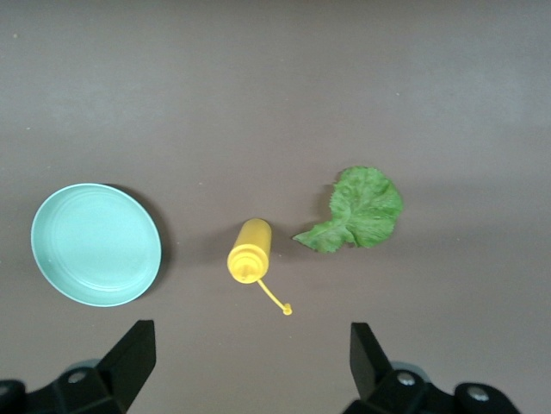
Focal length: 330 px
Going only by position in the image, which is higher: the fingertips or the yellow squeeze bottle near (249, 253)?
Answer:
The yellow squeeze bottle near (249, 253) is higher in the image.
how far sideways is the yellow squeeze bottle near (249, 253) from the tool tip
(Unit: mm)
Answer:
Roughly 19 mm left for the yellow squeeze bottle near (249, 253).
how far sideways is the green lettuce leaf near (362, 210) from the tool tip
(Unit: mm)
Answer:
Roughly 141 mm right for the green lettuce leaf near (362, 210).
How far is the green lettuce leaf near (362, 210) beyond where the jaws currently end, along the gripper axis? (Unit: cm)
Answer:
Something like 34.0 cm.
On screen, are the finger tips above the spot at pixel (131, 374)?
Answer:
Yes.
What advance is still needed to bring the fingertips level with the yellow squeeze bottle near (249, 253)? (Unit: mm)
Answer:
Around 213 mm to go.
